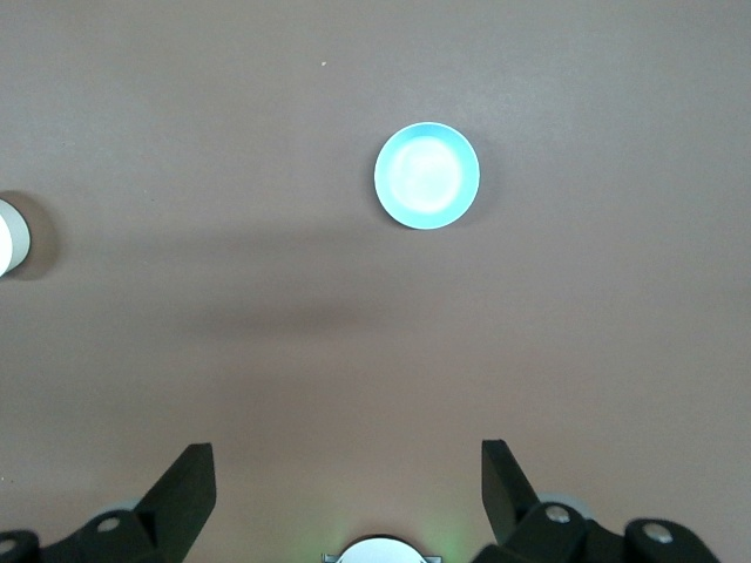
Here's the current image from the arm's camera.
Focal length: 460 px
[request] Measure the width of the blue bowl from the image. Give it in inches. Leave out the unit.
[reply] 4.9
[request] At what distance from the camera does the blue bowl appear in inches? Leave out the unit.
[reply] 21.9
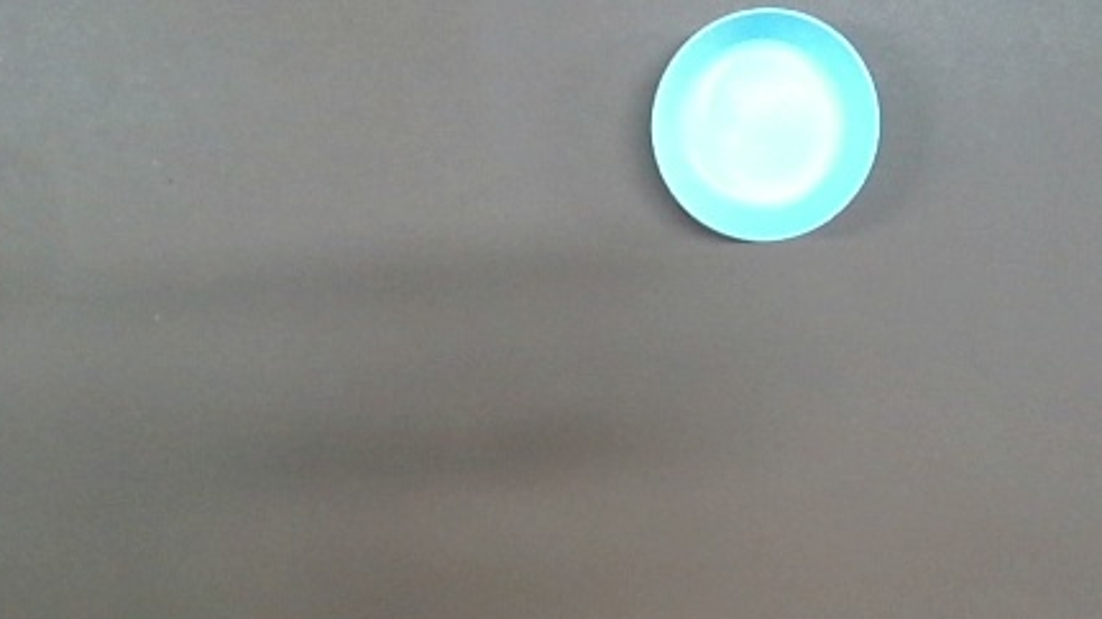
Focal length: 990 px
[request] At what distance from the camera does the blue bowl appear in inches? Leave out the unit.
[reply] 21.9
